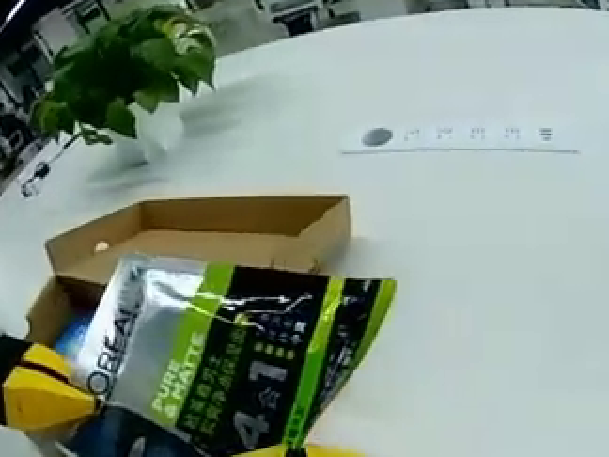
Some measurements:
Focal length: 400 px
pixel (309,260) distance to camera:
30 cm
pixel (187,444) observed depth:
14 cm
measured depth of pixel (452,0):
239 cm
